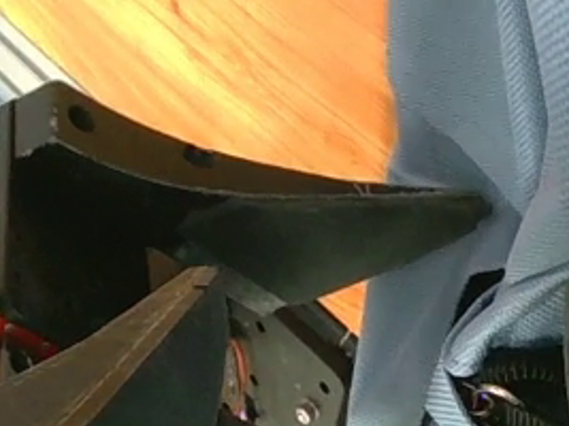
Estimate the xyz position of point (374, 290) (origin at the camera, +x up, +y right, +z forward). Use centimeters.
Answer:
(-2.4, 2.9, 28.4)

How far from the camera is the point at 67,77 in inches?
18.21

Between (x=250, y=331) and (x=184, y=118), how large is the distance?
9.9 cm

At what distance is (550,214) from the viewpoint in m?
0.153

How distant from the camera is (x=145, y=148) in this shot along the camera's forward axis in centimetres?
22.6

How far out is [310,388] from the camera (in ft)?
1.301

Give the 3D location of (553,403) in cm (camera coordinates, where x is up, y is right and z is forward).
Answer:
(-3.8, 5.4, 18.0)

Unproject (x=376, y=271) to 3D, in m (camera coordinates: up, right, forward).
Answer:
(-0.017, 0.028, 0.266)

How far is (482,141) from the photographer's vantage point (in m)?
0.222

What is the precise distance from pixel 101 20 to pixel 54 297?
0.236m

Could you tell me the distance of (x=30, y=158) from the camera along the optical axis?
20.8 cm

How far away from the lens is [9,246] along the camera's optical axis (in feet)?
0.650

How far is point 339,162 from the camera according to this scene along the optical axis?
32.5 centimetres

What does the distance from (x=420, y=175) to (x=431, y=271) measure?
2.9 centimetres

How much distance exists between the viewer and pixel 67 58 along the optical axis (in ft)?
1.490
